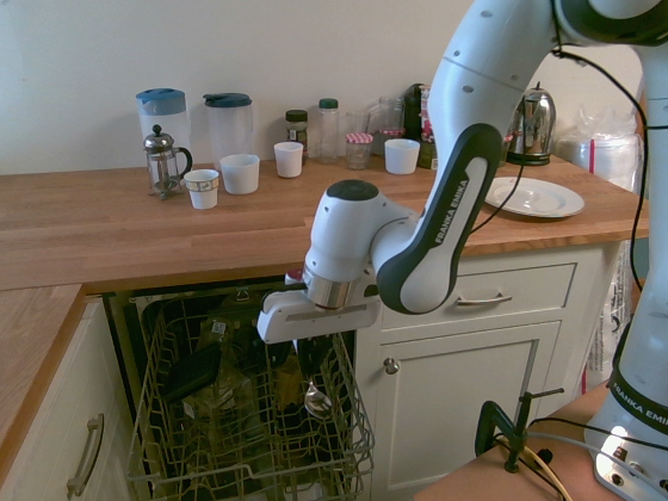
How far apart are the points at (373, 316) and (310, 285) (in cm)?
15.0
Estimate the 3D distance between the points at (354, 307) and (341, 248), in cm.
14.9
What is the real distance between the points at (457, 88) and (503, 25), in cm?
8.1
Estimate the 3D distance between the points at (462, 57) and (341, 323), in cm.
43.7
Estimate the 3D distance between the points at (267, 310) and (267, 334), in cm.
3.6
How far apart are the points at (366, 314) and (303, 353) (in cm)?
12.2
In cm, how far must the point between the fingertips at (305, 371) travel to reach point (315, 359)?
3.9
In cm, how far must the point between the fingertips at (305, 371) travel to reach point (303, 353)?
5.5
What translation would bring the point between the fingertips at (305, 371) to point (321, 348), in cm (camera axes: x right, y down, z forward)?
2.6, -4.7, -3.0
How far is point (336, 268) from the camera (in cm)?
68.1
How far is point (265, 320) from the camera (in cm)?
71.5
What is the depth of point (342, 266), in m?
0.68
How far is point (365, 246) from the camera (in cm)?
67.4
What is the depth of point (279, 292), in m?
0.70
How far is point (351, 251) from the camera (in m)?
0.67
